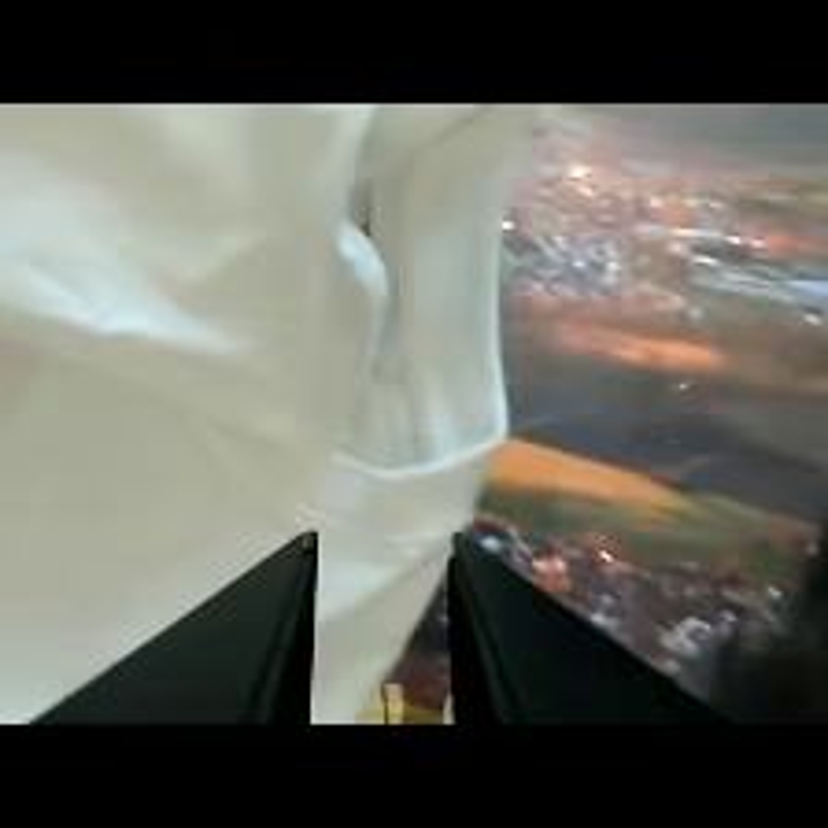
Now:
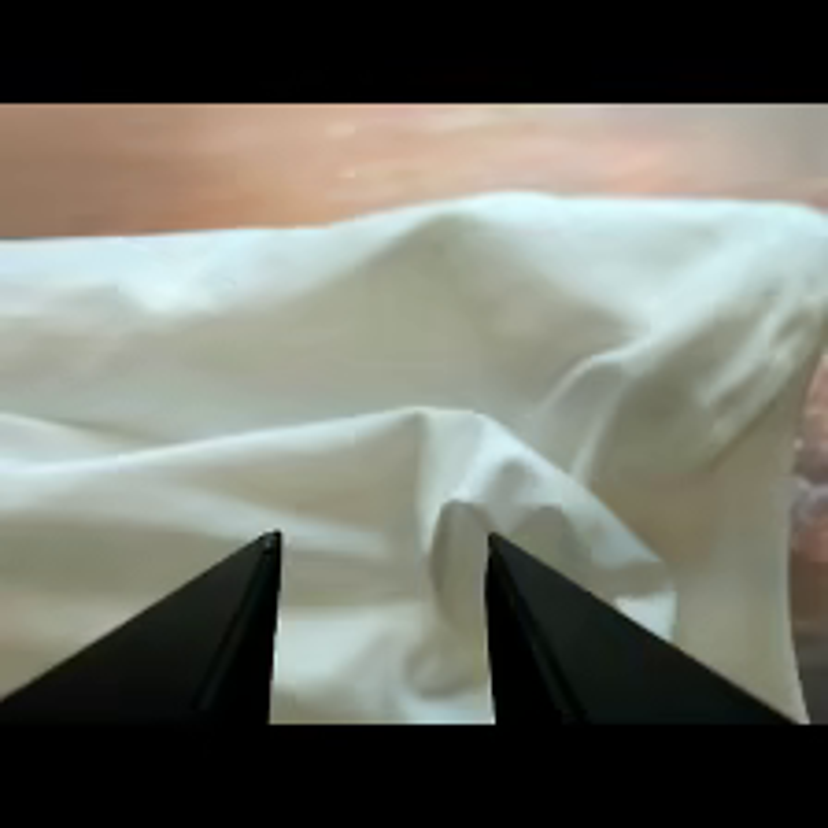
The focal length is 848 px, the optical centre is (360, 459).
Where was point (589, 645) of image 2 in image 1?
on the gripper
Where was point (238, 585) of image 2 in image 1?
on the gripper
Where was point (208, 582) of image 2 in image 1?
on the gripper
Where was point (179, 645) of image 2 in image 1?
on the gripper
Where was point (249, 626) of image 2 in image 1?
on the gripper
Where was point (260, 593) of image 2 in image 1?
on the gripper
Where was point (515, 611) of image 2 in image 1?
on the gripper
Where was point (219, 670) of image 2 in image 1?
on the gripper
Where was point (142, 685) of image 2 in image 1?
on the gripper
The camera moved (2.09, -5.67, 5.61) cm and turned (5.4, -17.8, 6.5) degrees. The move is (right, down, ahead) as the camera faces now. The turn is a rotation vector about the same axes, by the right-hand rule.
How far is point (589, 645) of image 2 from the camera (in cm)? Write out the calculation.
Same point in image 1: it moves with the camera, so can't triangulate
Depth ≈ 11.7 cm
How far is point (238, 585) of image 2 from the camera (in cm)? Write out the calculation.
Same point in image 1: it moves with the camera, so can't triangulate
Depth ≈ 13.8 cm
